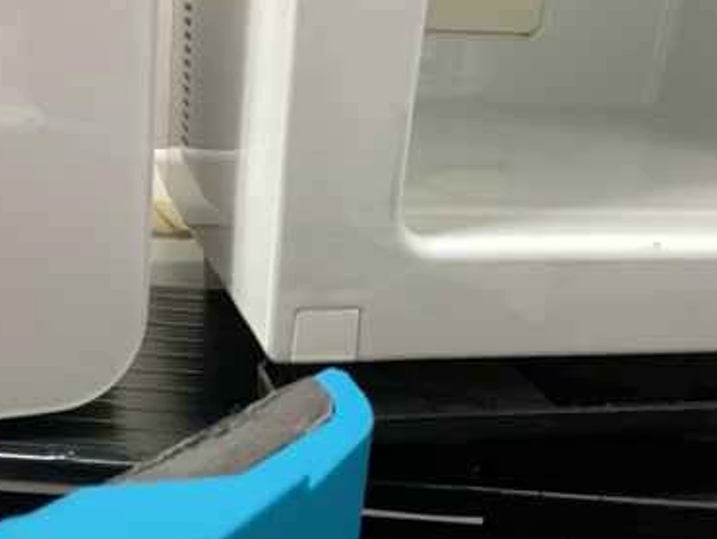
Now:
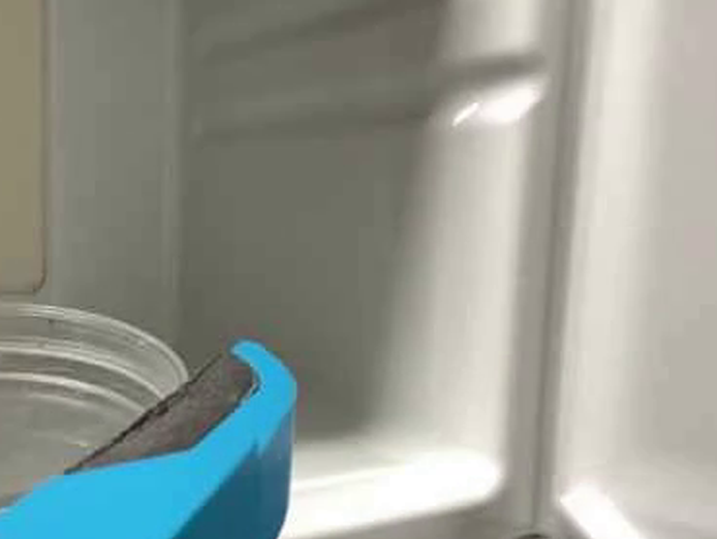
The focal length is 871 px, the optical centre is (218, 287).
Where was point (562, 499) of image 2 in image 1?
out of view
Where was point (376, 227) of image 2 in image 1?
out of view
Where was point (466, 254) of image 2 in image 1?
out of view
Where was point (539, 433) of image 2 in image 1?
out of view
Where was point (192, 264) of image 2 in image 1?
[702, 14]
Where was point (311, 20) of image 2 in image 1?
out of view
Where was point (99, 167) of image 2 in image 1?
out of view
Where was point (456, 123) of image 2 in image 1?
out of view
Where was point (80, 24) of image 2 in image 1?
out of view
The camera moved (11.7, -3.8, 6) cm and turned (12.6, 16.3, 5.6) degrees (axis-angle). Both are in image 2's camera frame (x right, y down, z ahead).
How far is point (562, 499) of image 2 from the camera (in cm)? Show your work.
In image 1: out of view, so can't triangulate
Depth by eye ≈ 28.0 cm
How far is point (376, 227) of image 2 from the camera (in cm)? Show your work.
In image 1: out of view, so can't triangulate
Depth by eye ≈ 34.9 cm
